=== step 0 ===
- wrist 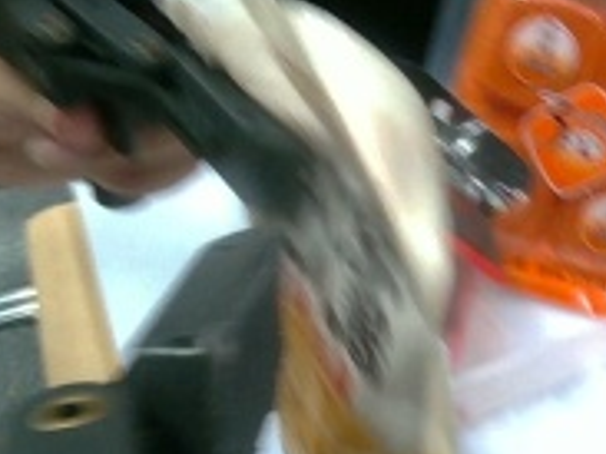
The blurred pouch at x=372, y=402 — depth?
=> approximately 14.4 cm
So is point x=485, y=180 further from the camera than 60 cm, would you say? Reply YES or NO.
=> NO
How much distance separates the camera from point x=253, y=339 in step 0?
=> approximately 8.6 cm
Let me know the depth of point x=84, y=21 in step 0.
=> approximately 17.7 cm
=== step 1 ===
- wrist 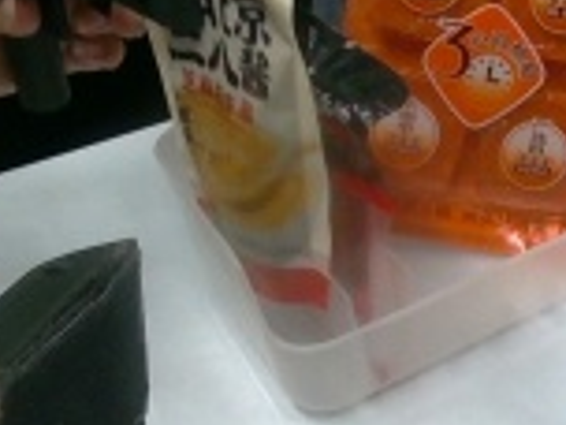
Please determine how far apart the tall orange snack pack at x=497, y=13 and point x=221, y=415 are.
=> approximately 23.4 cm
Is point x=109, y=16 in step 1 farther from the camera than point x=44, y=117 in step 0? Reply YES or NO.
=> YES
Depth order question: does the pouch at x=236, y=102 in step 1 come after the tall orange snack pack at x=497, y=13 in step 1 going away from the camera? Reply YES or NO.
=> NO
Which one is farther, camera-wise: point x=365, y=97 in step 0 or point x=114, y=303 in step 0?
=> point x=114, y=303 in step 0
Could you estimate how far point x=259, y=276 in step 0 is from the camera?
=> approximately 9.1 cm
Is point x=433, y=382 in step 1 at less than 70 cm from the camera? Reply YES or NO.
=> YES
